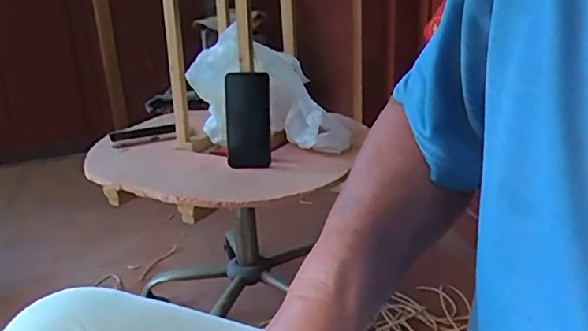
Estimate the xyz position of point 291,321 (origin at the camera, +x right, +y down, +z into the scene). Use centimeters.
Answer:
(-0.1, 7.8, 27.2)

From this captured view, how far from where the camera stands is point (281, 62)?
98.2 centimetres

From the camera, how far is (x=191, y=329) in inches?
16.77

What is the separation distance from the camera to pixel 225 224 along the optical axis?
1.560 metres

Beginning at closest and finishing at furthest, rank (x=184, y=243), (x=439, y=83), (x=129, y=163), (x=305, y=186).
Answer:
(x=439, y=83), (x=305, y=186), (x=129, y=163), (x=184, y=243)

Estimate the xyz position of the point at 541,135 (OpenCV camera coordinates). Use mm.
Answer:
(118, -14, 257)

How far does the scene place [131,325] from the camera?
416 millimetres

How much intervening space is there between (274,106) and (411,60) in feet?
2.169

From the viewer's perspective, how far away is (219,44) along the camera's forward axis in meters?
1.008

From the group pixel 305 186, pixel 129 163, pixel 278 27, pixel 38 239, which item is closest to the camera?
pixel 305 186

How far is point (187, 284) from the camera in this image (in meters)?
1.201

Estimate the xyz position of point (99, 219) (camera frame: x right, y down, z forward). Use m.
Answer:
(-0.510, 0.142, 1.420)

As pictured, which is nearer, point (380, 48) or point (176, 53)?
point (176, 53)

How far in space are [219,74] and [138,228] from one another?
27.94 inches

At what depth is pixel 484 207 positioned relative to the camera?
306mm

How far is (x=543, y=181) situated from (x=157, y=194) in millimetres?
687

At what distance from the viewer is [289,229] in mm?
1221

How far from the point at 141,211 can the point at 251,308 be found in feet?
1.747

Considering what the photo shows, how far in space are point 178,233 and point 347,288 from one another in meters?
1.375

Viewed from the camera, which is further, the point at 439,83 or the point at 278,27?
the point at 278,27

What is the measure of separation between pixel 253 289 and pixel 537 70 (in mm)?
964

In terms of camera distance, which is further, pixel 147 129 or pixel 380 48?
pixel 380 48

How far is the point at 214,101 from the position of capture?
100.9 cm
